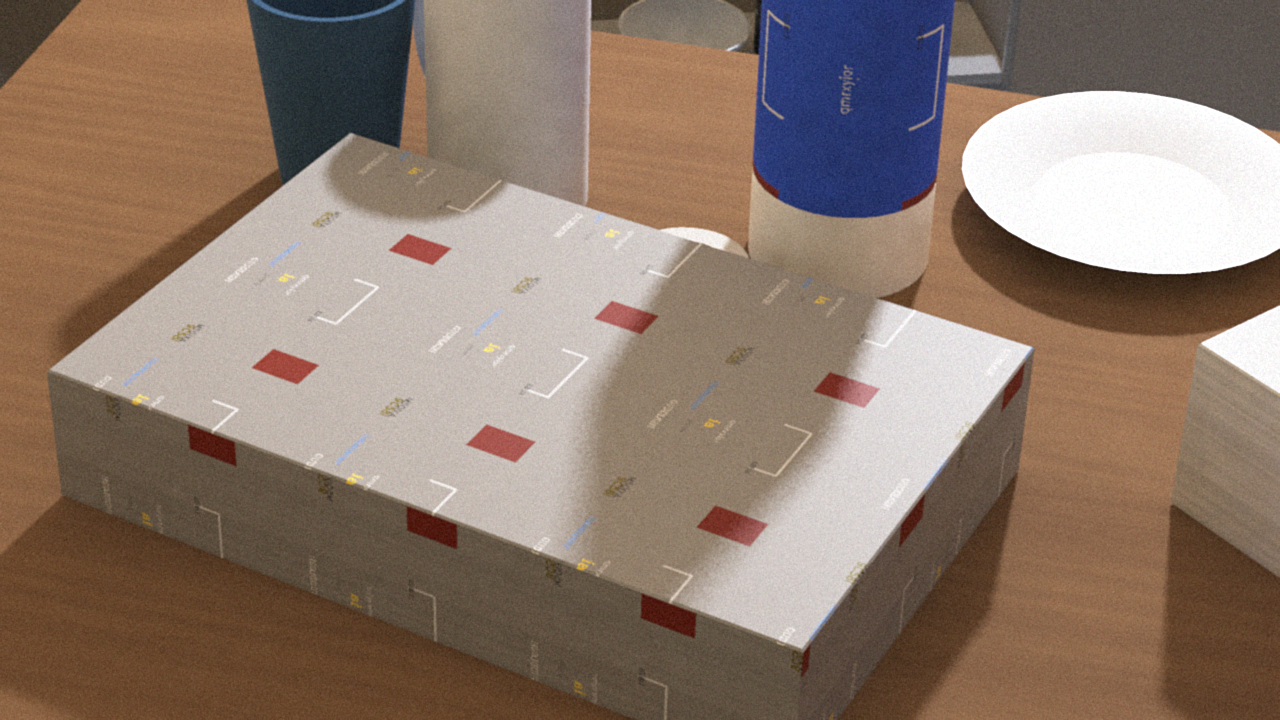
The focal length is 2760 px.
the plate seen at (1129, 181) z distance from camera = 1.206 m.
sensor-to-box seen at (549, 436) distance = 0.954 m.
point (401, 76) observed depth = 1.159 m.
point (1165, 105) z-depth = 1.238 m.
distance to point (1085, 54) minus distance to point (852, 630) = 2.200 m.
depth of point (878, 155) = 1.092 m.
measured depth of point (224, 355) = 0.989 m.
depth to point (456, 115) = 1.136 m.
